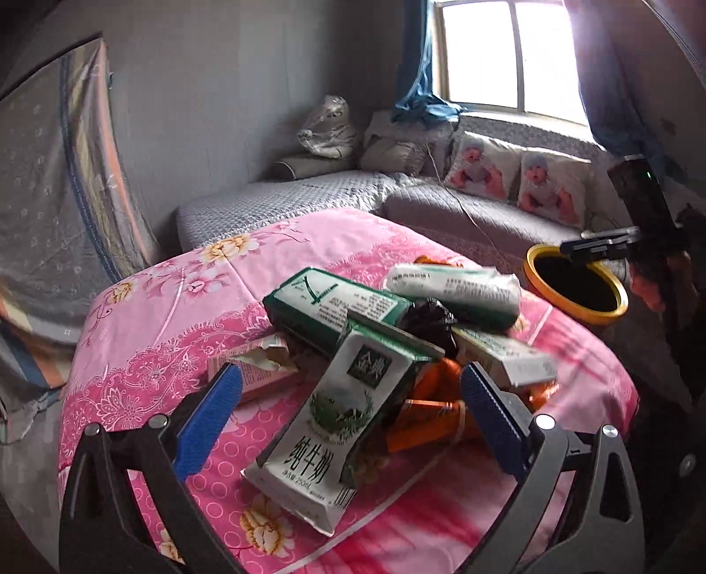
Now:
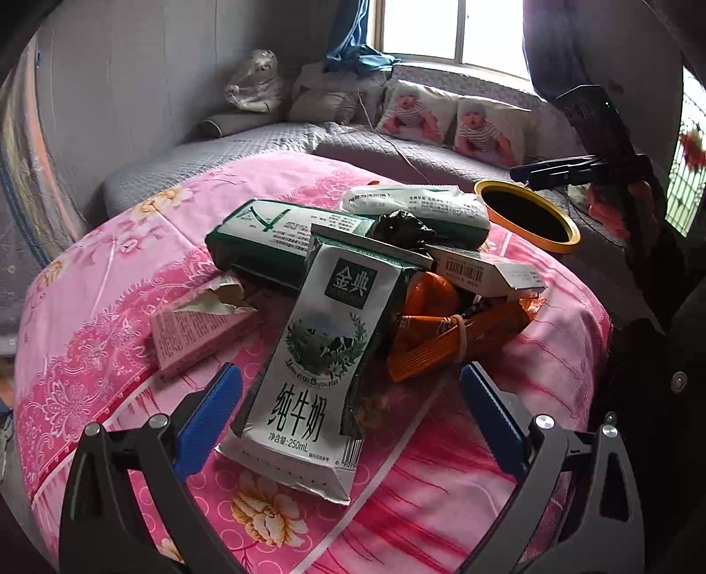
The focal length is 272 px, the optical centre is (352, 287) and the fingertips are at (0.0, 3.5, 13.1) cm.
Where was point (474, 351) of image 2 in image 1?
[469, 436]
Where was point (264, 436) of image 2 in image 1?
[279, 471]
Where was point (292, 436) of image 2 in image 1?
[300, 475]
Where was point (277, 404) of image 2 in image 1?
[295, 450]
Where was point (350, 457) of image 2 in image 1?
[342, 501]
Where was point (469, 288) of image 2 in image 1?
[481, 374]
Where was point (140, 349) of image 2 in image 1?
[196, 381]
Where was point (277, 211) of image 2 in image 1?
[326, 285]
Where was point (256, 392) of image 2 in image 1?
[280, 438]
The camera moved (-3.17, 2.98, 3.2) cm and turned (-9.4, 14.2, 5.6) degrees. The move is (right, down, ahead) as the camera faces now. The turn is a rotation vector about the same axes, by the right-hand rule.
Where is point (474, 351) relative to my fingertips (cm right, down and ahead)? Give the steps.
Match in image 1: (469, 436)
Lens distortion: too large to triangulate
Depth by eye ≈ 17.5 cm
Right of the camera ≈ 8.6 cm
Down from the camera ≈ 4.6 cm
Offset = (right, down, depth) − fingertips = (8.6, 4.6, 17.5) − (0.0, 3.5, 13.1) = (8.6, 1.1, 4.4) cm
Would closing now pinch that exact spot? no
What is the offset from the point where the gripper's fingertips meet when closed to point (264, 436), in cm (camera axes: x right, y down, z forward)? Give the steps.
Match in image 1: (279, 471)
Lens distortion: noticeable, but triangulation still works here
With the camera's turn undone = (279, 471) rotated by (9.4, -14.2, -5.6) degrees = (228, 434)
Disparity in x = 228 − 264 = -36 px
Pixels from centre = 228 − 352 = -124 px
Depth = (focal length × move right − pixels from centre × move ahead) / disparity = (272 × (-3.17) − (-124) × 3.2) / (-36) = (-862.24 − (-396.8)) / (-36) = -465.44 / (-36) = 12.9 cm
Right of the camera ≈ -4.9 cm
Down from the camera ≈ 8.3 cm
Offset = (right, down, depth) − fingertips = (-4.9, 8.3, 12.9) − (0.0, 3.5, 13.1) = (-4.9, 4.8, -0.2) cm
Would closing now pinch that exact spot? no
